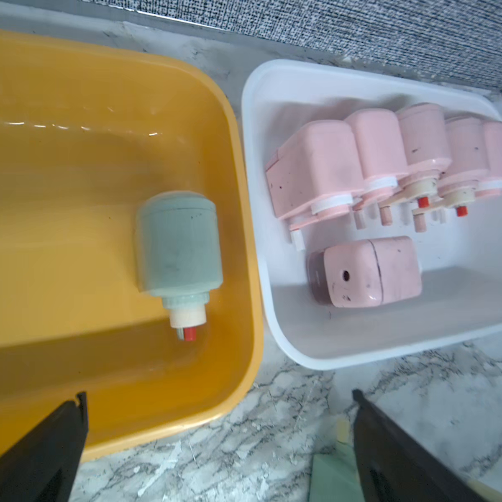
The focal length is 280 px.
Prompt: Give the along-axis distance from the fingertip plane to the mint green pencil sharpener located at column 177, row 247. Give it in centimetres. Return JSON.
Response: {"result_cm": 9.7}

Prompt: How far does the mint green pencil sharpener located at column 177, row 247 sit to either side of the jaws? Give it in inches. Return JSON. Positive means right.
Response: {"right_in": -0.9}

